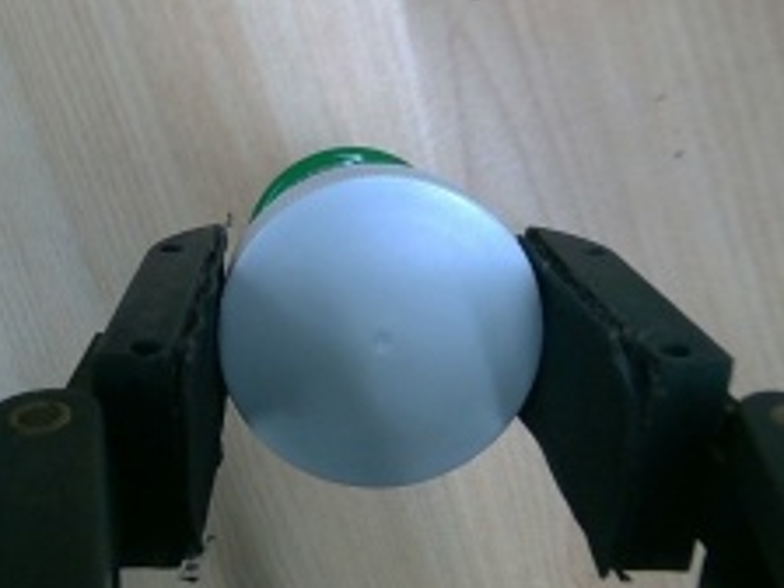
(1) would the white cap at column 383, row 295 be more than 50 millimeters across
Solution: No.
